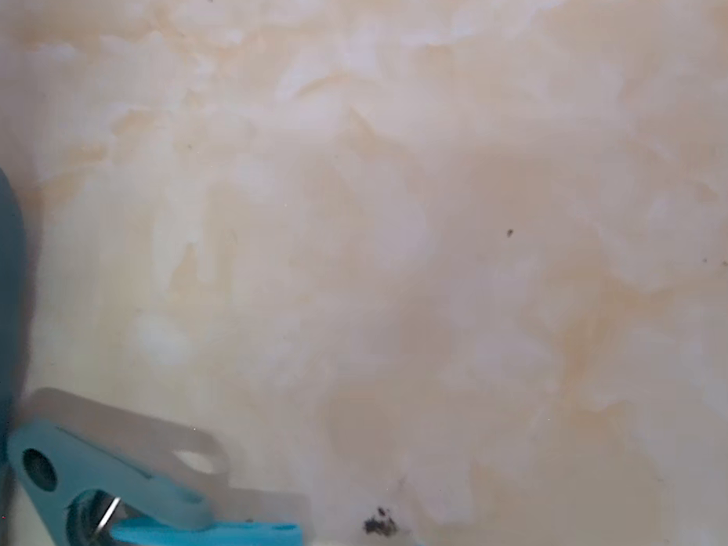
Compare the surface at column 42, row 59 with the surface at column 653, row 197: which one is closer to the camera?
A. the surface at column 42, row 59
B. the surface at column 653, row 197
B. the surface at column 653, row 197
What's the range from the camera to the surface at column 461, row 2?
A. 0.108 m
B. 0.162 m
B. 0.162 m
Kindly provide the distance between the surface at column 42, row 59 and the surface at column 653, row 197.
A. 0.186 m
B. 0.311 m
A. 0.186 m
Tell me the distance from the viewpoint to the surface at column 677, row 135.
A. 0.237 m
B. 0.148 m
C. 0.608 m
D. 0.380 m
B. 0.148 m
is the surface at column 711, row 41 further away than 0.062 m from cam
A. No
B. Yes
B. Yes
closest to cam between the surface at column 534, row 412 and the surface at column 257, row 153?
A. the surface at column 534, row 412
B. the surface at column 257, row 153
A. the surface at column 534, row 412
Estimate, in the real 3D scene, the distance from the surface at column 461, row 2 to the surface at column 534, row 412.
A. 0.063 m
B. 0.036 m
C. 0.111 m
C. 0.111 m
